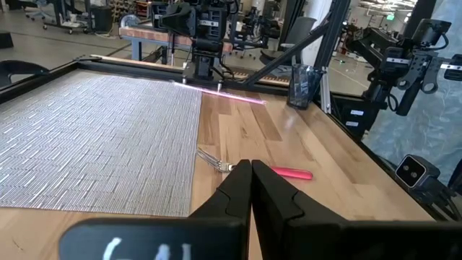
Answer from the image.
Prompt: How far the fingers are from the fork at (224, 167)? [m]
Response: About 0.266 meters.

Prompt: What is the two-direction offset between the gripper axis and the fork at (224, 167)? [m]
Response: Left by 0.025 meters, down by 0.122 meters.

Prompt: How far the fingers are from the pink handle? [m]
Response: About 0.295 meters.

